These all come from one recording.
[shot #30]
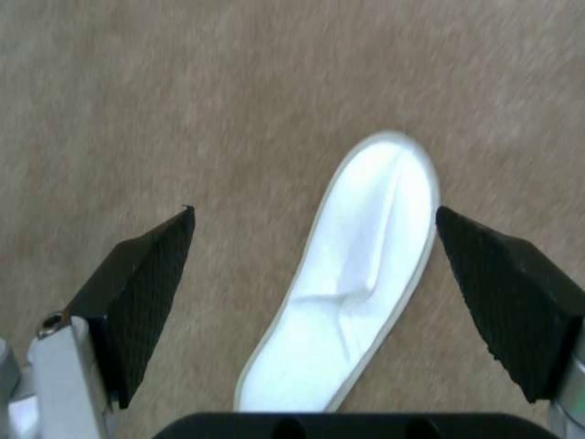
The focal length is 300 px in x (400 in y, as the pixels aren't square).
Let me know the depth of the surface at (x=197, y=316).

41.5 cm

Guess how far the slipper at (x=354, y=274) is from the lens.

33.1 cm

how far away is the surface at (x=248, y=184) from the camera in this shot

42.8 cm

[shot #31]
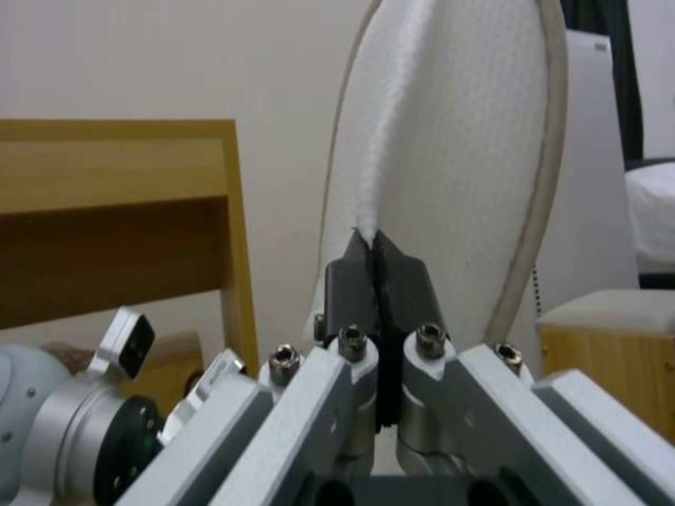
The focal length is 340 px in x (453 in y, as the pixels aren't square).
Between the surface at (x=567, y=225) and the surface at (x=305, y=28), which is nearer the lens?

the surface at (x=567, y=225)

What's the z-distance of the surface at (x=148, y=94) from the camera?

121.7 cm

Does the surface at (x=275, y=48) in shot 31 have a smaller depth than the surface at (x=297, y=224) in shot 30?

no

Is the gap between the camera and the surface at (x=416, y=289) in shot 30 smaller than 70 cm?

yes

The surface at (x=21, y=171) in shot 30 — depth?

59.9 cm

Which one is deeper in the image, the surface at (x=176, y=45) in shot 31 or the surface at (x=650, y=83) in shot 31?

the surface at (x=650, y=83) in shot 31

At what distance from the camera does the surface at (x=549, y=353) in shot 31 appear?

80.8 cm

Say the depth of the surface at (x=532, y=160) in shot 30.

31.6 cm

